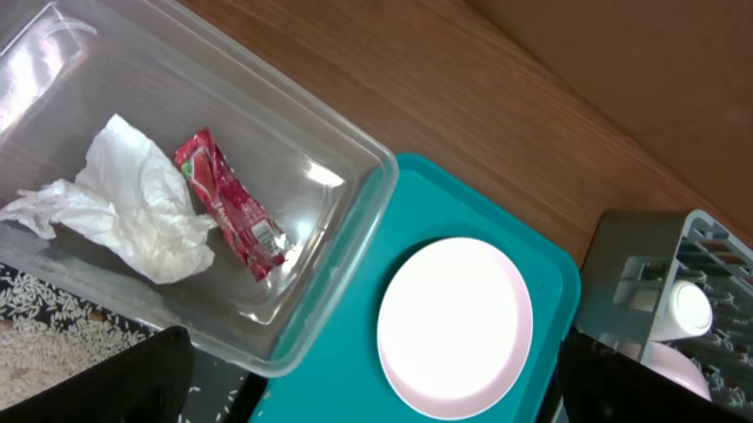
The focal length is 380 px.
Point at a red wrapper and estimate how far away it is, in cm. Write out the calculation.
Location: (254, 236)
Edges: (186, 144), (275, 265)
Size in pixels = √((275 - 186)² + (265 - 144)²) = 150 px
Physical size ≈ 12.8 cm
Distance from the camera = focal length · physical size / size in pixels = 380 · 12.8 / 150 = 32.4 cm
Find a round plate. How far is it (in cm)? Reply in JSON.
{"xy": [455, 313], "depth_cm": 41.6}
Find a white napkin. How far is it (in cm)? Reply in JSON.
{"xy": [124, 205], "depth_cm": 28.5}
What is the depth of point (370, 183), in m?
0.373
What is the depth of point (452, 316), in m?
0.415
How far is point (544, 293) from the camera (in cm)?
46.2
